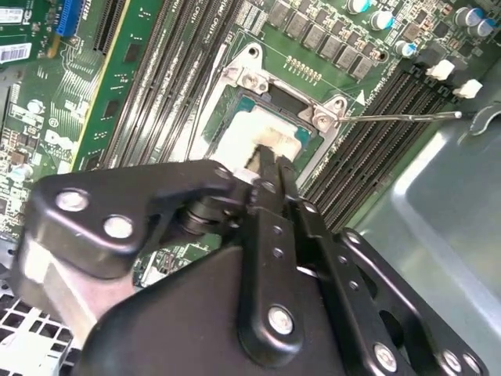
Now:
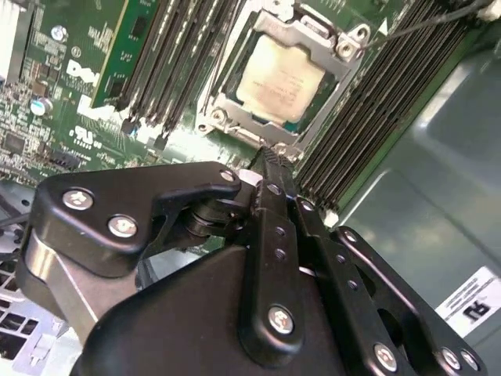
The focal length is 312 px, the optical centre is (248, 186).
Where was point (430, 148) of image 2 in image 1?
[406, 217]
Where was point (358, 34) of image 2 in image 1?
[336, 104]
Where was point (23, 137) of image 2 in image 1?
[5, 198]
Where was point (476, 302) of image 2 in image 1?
out of view
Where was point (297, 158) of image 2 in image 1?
hidden
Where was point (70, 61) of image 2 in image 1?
[48, 131]
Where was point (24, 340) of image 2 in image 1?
out of view
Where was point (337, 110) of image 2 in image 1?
[316, 173]
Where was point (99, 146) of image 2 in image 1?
hidden
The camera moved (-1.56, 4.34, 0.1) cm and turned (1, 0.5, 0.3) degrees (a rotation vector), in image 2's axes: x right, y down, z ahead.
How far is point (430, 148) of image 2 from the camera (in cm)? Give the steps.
Match in image 1: (406, 217)
Lens distortion: small
Corrected for the turn = (406, 217) rotated by (-1, -0.5, -0.3) degrees = (403, 222)
Parallax in y = 222 - 148 = 74 px
Pixels from centre = 222 - 186 = 36 px
Depth = (focal length · move down - pixels from centre · move ahead) / parallax = (312 · 4.34 - 36 · 0.1) / 74 = (1354.08 - 3.6) / 74 = 1350.48 / 74 = 18.2 cm
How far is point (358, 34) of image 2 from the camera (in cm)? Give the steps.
Match in image 1: (336, 104)
Lens distortion: small
Corrected for the turn = (336, 104) rotated by (-1, -0.5, -0.3) degrees = (332, 110)
Parallax in y = 110 - 34 = 76 px
Pixels from centre = 110 - 186 = -76 px
Depth = (focal length · move down - pixels from centre · move ahead) / parallax = (312 · 4.34 - (-76) · 0.1) / 76 = (1354.08 - (-7.6)) / 76 = 1361.68 / 76 = 17.9 cm
